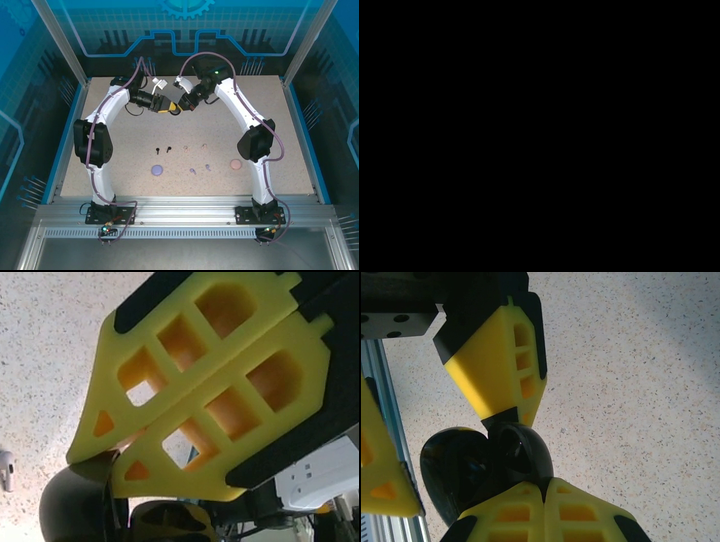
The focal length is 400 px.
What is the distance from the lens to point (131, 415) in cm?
9.1

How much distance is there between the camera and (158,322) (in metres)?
0.088

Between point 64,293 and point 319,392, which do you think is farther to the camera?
point 64,293

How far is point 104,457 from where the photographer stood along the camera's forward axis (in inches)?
3.65

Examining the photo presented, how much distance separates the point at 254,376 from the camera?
0.089 m

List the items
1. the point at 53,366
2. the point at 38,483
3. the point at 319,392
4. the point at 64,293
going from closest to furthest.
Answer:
the point at 319,392 → the point at 38,483 → the point at 53,366 → the point at 64,293

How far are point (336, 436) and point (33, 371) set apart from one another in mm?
343

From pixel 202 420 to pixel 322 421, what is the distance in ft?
0.080

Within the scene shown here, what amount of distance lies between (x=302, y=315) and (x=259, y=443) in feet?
0.089

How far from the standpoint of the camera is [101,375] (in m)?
0.092

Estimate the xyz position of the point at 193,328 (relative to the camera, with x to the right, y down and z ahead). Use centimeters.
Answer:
(0.3, -1.7, 8.6)

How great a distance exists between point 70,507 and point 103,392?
0.089 ft

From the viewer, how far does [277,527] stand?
553 mm

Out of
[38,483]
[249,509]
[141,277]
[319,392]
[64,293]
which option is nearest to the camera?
[319,392]

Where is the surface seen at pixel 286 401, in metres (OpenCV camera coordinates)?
(0.022, -0.001, 0.085)

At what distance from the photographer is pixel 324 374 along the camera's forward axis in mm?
82

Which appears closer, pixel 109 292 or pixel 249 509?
pixel 109 292

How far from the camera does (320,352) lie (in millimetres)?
82

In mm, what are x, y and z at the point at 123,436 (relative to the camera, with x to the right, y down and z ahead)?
(-13, 7, 91)

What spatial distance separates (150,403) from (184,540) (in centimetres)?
3.1

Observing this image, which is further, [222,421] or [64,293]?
[64,293]

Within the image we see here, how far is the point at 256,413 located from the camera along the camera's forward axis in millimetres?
85

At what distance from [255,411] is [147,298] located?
0.111ft
